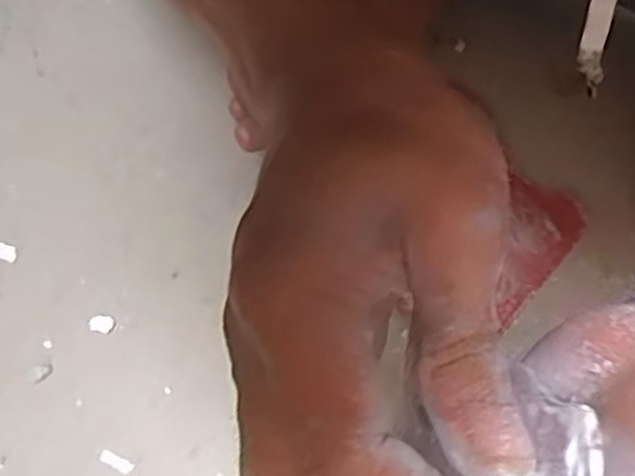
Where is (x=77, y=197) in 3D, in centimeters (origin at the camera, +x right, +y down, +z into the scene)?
(-14.7, -2.4, 49.0)

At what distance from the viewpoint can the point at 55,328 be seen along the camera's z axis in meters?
0.458

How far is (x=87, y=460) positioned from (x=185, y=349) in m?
0.080

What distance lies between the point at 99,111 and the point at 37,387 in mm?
183

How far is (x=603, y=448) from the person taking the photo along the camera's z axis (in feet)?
0.464

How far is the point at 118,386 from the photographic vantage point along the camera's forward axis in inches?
17.41

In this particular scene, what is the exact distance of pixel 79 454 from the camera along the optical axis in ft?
1.413

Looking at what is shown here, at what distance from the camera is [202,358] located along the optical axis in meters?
0.442

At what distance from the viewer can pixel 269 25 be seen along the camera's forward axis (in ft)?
0.700

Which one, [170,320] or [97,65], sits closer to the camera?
[170,320]

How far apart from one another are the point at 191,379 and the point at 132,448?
0.050m

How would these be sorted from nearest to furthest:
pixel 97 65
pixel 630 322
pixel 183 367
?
pixel 630 322 → pixel 183 367 → pixel 97 65

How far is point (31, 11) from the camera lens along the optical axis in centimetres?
54.7

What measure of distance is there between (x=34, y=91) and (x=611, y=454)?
0.477 m

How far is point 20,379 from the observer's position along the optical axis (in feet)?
1.469

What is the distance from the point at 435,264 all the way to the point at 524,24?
38.5cm

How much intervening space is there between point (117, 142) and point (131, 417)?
0.586 ft

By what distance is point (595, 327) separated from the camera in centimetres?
16.9

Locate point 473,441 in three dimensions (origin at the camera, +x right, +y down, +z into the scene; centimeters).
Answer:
(3.5, 4.5, 15.6)

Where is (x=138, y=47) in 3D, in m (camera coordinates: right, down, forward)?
(-0.116, -0.127, 0.523)

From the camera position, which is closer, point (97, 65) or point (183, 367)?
point (183, 367)

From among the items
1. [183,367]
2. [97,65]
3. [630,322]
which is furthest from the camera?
[97,65]

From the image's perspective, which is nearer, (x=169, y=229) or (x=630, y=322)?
(x=630, y=322)
